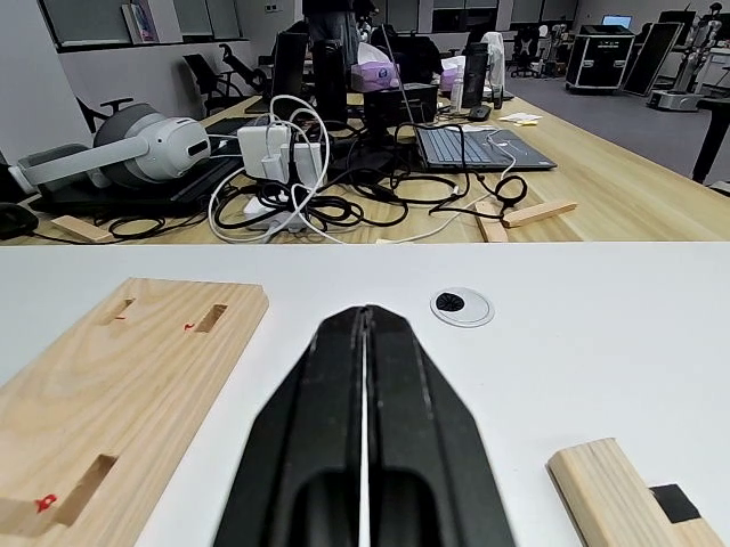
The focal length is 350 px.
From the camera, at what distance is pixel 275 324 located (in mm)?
311

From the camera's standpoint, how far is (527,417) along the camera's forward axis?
0.230 m

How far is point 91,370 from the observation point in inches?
9.39

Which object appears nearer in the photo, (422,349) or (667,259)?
(422,349)

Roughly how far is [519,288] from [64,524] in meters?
0.365

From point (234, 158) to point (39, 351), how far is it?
50.9cm

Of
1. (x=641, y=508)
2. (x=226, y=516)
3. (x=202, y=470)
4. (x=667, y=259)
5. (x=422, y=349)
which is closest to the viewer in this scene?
(x=226, y=516)

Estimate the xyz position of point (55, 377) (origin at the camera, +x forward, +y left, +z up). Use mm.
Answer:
(235, 211, -57)

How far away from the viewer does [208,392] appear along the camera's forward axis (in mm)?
238

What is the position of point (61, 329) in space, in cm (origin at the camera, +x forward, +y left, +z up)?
(31.2, 27.4, -3.3)

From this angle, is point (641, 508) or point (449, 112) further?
point (449, 112)

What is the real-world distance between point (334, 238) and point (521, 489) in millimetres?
317

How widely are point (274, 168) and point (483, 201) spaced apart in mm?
317

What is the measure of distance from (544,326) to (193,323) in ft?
0.959

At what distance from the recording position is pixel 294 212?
42.6 cm

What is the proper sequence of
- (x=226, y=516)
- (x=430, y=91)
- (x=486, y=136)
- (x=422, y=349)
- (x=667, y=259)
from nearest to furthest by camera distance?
1. (x=226, y=516)
2. (x=422, y=349)
3. (x=667, y=259)
4. (x=486, y=136)
5. (x=430, y=91)

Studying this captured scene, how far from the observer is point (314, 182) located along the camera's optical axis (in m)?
0.524

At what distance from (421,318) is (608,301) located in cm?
17.6

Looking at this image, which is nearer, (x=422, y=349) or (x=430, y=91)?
(x=422, y=349)

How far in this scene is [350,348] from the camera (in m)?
0.074

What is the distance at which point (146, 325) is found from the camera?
27.6cm

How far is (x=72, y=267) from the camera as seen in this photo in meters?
0.398

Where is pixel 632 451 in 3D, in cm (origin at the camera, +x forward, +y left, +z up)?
(21.0, -16.2, -9.6)
